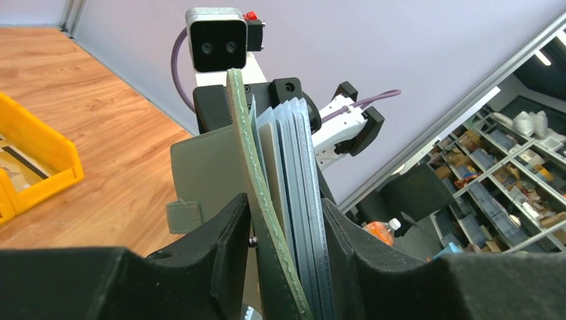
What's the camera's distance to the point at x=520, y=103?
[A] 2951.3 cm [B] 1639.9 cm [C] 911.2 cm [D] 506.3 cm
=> [D]
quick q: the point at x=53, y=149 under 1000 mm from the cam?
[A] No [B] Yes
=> [B]
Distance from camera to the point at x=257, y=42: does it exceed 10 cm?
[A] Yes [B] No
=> [A]
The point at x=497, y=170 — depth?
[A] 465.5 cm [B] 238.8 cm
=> [A]
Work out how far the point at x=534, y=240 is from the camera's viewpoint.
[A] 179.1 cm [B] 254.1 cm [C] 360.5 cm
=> [C]
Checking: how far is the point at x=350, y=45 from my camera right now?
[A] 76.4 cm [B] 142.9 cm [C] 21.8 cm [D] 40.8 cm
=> [A]
